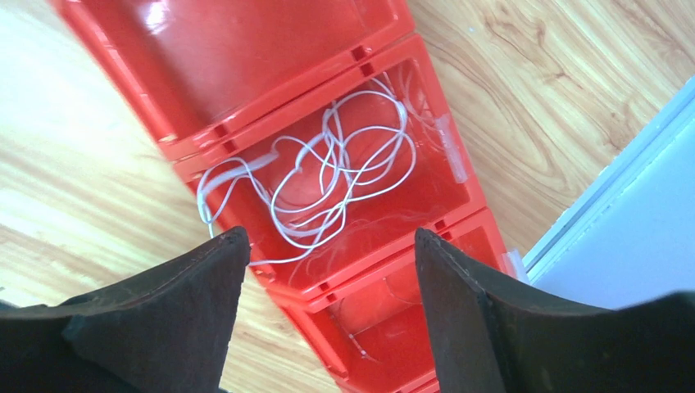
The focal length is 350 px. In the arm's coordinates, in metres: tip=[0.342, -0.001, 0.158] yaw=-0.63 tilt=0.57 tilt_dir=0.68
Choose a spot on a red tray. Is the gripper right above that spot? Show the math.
Red tray: pixel (208, 60)
Where the gripper would land: (309, 159)
Gap right in the picture ≈ -0.070 m
Gap up in the picture ≈ 0.077 m
Picture right, in the arm's axes = (cos(yaw), sin(yaw)) = (cos(-0.63), sin(-0.63)) = (0.808, -0.589)
Picture up, in the arm's axes = (-sin(yaw), cos(yaw)) = (0.589, 0.808)
Move = gap right * picture right + gap up * picture up = -0.070 * (0.808, -0.589) + 0.077 * (0.589, 0.808) = (-0.011, 0.103) m
Target = tip + move = (0.342, -0.001) + (-0.011, 0.103) = (0.331, 0.102) m
Length of the move = sqrt((-0.011)^2 + 0.103^2) = 0.104 m
Lined up (within 0.02 m)? 0.104 >= 0.02, so no
